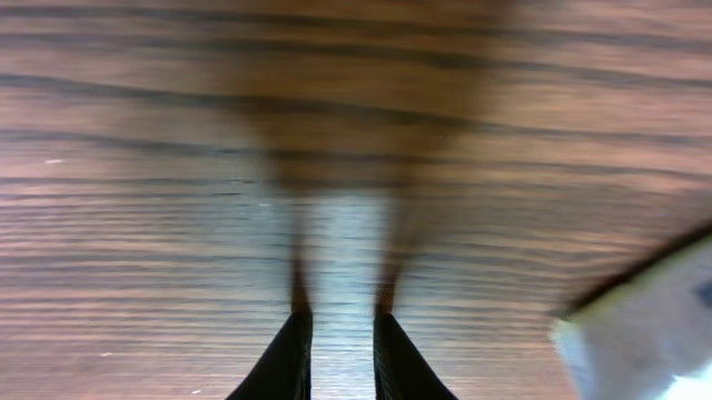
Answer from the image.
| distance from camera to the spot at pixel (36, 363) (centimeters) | 11 |
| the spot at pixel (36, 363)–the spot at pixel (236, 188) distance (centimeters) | 10 |
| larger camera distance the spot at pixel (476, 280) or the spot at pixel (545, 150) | spot at pixel (476, 280) |
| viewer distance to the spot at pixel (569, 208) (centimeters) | 7 |
